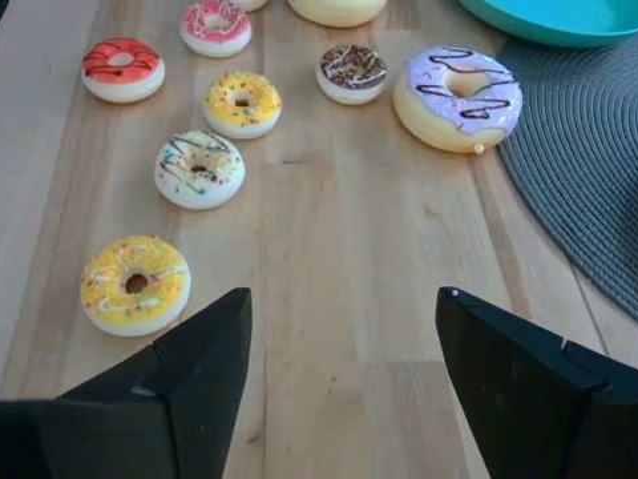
| the point at <616, 205> z-depth | 279 mm. |
| distance from camera to the point at <435, 407> | 203 mm. |
| measured depth of the point at <189, 419> | 64 mm. |
| camera-to-point at <531, 301> distance | 237 mm. |
| the point at <601, 379> camera depth | 62 mm. |
| the point at <233, 442> camera distance | 185 mm. |
| the point at <424, 374> z-depth | 210 mm. |
